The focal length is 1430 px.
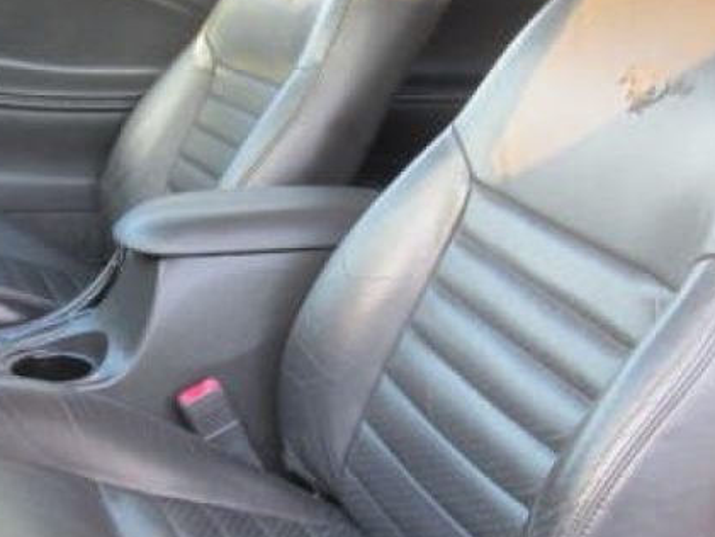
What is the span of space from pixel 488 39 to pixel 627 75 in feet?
5.20

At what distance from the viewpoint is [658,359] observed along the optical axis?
1.04m

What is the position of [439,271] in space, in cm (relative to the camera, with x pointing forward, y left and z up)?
(144, -8, 0)

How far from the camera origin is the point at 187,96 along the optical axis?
94.7 inches

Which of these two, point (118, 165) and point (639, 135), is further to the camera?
point (118, 165)

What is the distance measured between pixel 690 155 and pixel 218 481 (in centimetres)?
62

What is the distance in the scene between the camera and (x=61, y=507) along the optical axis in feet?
4.40

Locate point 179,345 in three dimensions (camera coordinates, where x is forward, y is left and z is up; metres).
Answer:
(1.68, 0.21, -0.09)

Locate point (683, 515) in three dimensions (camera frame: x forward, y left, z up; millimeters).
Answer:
(1042, -232, -177)

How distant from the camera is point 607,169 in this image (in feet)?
4.22

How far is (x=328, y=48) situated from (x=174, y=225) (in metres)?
0.43

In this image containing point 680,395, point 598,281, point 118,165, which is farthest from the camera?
point 118,165

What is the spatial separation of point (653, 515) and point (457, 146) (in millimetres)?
548

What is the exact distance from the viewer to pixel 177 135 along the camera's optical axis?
2373 millimetres

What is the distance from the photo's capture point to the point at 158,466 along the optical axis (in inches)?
58.8

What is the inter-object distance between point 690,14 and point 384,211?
385 mm

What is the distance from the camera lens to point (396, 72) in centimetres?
204

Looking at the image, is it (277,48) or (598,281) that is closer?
(598,281)

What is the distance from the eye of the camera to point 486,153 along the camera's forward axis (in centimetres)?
144

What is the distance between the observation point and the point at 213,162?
225 centimetres

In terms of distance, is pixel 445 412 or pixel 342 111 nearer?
pixel 445 412

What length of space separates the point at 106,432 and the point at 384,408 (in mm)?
305

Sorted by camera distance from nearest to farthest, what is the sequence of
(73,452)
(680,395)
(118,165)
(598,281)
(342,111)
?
(680,395), (598,281), (73,452), (342,111), (118,165)
